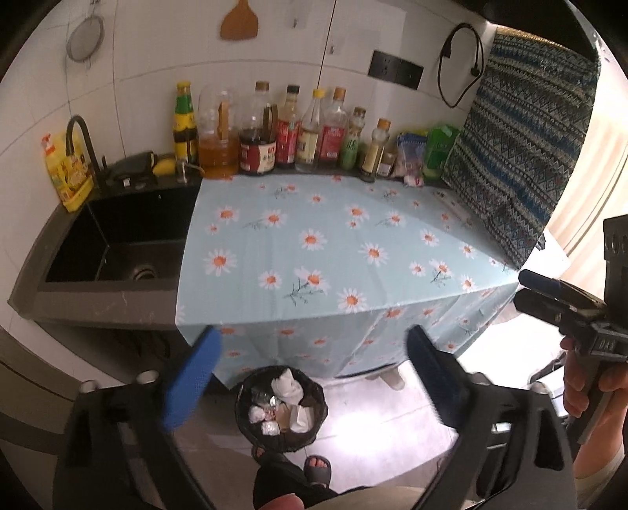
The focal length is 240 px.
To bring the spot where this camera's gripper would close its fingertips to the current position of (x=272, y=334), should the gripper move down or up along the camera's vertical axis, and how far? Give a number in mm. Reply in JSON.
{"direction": "down", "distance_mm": 93}

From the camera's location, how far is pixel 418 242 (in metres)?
0.543

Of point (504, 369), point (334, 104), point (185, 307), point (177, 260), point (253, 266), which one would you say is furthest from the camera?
point (504, 369)

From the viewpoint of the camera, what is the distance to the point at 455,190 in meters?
0.791

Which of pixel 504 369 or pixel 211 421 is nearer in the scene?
pixel 211 421

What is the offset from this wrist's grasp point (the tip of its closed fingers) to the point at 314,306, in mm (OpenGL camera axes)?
(-1, -37, -261)

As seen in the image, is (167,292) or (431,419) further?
(431,419)

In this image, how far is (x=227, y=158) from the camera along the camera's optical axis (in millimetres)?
560

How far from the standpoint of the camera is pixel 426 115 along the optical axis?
638 mm

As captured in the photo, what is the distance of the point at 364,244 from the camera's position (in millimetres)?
505

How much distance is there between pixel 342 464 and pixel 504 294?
1000mm

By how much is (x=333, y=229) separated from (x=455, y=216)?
1.425ft

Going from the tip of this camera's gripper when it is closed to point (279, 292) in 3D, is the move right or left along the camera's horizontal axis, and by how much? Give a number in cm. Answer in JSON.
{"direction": "left", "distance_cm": 5.9}

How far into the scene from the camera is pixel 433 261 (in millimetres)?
510

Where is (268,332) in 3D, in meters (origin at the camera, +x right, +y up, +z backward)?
(-0.080, -0.119, -0.396)

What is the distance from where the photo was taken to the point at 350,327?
17.51 inches

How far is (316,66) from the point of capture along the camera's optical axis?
487mm

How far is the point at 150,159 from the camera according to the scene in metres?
0.540

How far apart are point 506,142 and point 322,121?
1.843 ft

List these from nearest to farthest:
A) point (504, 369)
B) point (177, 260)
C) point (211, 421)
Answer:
1. point (177, 260)
2. point (211, 421)
3. point (504, 369)

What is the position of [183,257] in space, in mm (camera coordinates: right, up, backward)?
(-245, 9, -405)

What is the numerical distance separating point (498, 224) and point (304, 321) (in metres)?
0.674

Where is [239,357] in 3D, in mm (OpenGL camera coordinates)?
(-170, -214, -495)

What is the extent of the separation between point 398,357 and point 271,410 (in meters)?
0.466

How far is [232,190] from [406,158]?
1.743 ft

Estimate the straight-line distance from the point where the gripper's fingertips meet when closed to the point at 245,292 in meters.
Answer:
0.279
